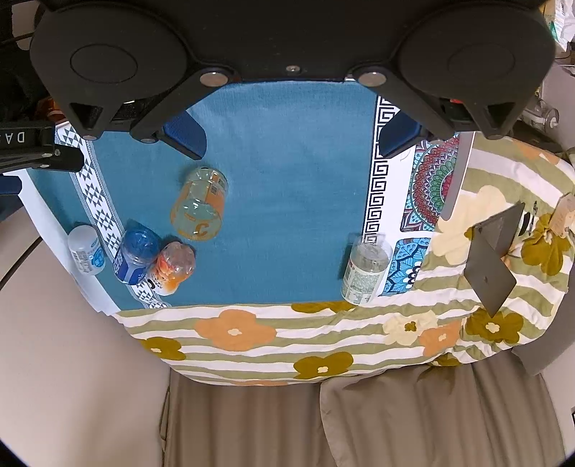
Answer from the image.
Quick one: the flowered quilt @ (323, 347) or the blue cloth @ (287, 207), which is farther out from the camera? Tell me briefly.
the flowered quilt
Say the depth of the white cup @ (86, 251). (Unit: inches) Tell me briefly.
Roughly 13.4 in.
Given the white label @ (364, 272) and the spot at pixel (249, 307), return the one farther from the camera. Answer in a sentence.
I think the spot at pixel (249, 307).
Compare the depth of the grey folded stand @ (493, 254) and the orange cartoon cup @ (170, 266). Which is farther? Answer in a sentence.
It would be the grey folded stand.
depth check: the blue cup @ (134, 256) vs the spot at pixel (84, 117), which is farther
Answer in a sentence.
The blue cup @ (134, 256) is deeper.
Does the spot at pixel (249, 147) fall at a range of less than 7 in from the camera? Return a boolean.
False
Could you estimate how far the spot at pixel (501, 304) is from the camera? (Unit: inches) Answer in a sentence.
Its depth is about 23.2 in.
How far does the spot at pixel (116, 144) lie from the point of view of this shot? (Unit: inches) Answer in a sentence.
The camera is 11.7 in from the spot at pixel (116, 144).
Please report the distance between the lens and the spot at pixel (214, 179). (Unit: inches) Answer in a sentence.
I'd say 12.2 in.
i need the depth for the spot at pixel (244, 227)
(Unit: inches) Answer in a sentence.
I'd say 15.3 in.
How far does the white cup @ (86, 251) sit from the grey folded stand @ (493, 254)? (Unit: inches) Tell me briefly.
roughly 36.6 in
